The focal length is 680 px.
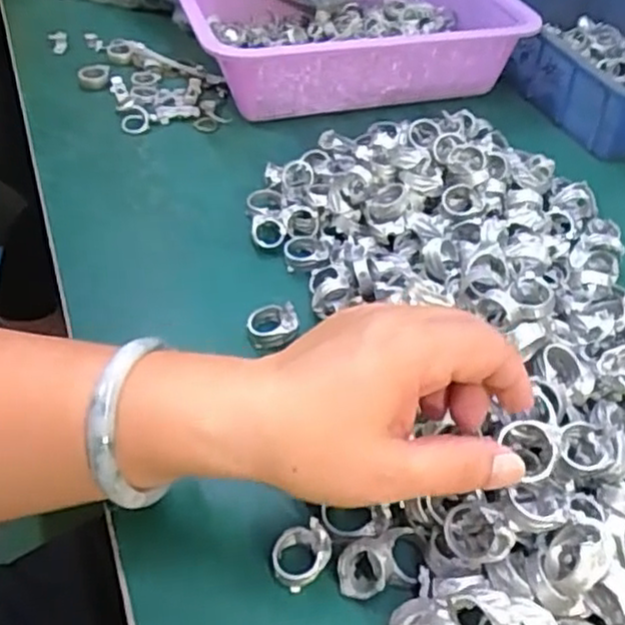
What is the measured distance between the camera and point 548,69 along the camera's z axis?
1.943 feet

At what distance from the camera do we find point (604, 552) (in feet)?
0.91

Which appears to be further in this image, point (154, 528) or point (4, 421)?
point (154, 528)

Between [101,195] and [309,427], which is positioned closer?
[309,427]

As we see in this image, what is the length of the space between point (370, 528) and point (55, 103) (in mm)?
451

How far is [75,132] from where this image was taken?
0.54 meters

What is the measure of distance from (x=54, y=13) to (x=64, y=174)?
302 mm

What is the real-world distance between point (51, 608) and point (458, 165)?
14.74 inches

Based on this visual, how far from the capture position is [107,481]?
0.28 meters

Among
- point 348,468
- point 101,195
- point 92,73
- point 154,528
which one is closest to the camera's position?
point 348,468

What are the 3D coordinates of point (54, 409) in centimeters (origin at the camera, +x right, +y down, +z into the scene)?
(-10.4, 3.8, 29.3)

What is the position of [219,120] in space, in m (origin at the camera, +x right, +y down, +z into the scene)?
(-0.078, -0.164, 0.574)

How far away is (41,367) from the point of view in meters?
0.29

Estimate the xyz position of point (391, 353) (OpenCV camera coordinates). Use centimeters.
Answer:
(3.0, 1.4, 25.5)

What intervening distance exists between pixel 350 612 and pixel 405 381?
0.377 feet

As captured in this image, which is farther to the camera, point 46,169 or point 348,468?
point 46,169

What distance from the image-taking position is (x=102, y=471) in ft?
0.90

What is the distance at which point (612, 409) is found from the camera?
36.2 centimetres

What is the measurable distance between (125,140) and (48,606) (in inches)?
13.00

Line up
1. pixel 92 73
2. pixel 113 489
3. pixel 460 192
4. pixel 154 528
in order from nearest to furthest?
pixel 113 489 < pixel 154 528 < pixel 460 192 < pixel 92 73

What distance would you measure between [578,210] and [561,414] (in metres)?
0.20

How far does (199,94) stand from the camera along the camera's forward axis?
23.44 inches

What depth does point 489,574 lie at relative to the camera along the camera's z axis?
29.6 centimetres
